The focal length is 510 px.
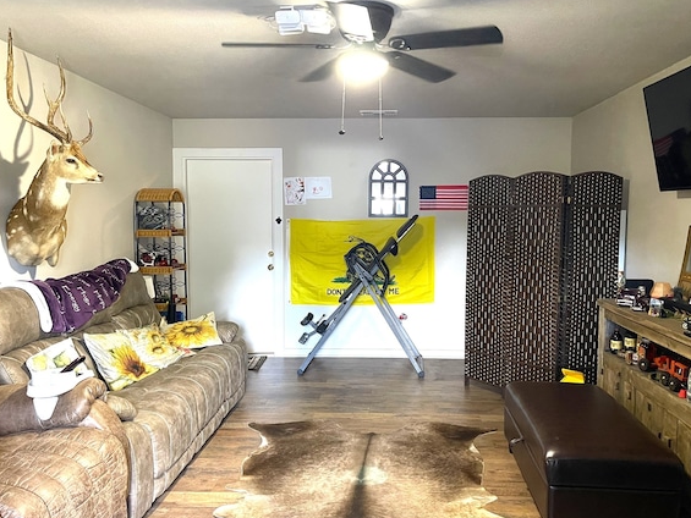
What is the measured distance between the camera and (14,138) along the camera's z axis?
2988mm

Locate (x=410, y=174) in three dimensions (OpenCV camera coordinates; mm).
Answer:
(639, -836, 4987)

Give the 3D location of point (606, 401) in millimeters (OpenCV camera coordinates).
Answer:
(1430, 782, 2735)

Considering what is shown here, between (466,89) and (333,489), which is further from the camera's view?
(466,89)

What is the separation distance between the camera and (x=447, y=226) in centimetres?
500

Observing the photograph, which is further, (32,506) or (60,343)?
(60,343)

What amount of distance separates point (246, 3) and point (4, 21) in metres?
1.27

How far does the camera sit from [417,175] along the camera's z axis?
16.3 ft

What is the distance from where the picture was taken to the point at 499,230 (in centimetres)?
407

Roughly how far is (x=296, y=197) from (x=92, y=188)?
186cm

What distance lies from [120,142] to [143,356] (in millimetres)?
1867

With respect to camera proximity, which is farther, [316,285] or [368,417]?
[316,285]

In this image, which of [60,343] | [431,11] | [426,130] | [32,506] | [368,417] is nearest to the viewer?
[32,506]

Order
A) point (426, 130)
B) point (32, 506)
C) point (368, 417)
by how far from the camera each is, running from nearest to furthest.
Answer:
point (32, 506), point (368, 417), point (426, 130)

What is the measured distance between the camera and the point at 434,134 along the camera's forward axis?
4.93 metres

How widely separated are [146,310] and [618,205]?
3601mm

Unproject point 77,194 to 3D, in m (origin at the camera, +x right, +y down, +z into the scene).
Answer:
(-1.89, -0.45, 3.65)

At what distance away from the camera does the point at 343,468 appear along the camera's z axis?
286 centimetres

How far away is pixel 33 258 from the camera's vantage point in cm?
301

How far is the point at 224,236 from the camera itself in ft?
17.0

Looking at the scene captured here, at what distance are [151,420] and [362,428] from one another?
1.44 meters

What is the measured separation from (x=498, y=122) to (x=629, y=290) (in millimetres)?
2408

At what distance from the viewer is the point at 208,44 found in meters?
2.83
